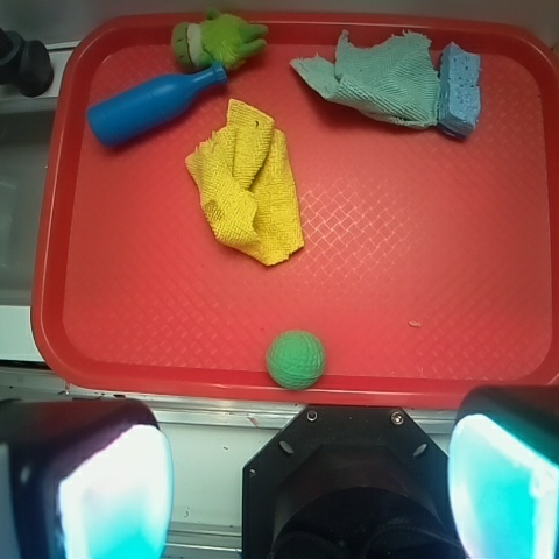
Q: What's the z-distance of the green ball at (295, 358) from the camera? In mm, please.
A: About 257 mm
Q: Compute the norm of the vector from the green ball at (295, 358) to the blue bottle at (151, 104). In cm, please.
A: About 22.0 cm
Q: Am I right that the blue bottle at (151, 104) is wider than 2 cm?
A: Yes
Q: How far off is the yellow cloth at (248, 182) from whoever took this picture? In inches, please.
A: About 11.0 in
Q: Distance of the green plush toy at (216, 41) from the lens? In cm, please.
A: About 28.7 cm
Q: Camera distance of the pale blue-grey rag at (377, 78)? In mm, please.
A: About 283 mm
